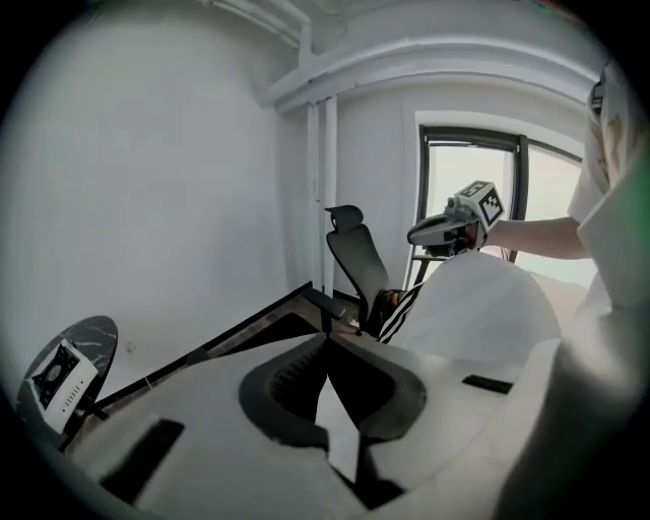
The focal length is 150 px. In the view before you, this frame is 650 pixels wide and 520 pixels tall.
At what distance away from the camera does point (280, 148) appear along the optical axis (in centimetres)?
128.6

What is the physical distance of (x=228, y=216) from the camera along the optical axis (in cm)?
106.8

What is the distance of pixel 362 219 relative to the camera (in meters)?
1.07

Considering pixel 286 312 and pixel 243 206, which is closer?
pixel 243 206

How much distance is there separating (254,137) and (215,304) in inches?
57.48

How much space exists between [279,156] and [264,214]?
60.2cm

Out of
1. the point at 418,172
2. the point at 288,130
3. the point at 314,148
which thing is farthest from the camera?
the point at 288,130

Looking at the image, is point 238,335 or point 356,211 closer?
point 356,211

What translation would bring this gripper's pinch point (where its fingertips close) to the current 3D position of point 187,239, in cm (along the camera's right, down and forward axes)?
(-96.6, -18.9, 74.3)

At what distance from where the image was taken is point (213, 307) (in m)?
1.08

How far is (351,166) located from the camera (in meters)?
1.22

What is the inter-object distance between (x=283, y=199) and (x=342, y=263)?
3.417ft

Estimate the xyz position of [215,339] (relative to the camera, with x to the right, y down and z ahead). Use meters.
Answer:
(-0.967, 0.721, 1.097)

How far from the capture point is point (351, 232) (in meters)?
0.98

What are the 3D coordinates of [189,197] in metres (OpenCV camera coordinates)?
(-0.925, -0.418, 0.803)

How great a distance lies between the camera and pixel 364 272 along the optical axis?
918 mm

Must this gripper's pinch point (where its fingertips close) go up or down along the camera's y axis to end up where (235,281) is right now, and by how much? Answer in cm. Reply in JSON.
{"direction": "down", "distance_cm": 15.0}

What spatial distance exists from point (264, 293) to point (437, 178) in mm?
2043

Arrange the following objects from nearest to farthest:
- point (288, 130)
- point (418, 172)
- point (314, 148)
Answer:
point (418, 172) → point (314, 148) → point (288, 130)

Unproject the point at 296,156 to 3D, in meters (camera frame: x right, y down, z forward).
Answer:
(-0.310, -1.096, 1.458)

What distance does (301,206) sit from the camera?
167.5 cm

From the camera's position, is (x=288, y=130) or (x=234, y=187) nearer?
(x=234, y=187)

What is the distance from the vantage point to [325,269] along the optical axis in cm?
150.9

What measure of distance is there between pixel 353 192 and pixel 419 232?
3.797 feet

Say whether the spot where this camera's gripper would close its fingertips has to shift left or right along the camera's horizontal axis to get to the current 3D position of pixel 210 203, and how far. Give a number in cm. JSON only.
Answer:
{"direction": "left", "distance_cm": 84.4}

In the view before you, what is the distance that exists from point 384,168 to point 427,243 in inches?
44.39

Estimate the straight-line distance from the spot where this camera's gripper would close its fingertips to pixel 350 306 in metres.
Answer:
1.63
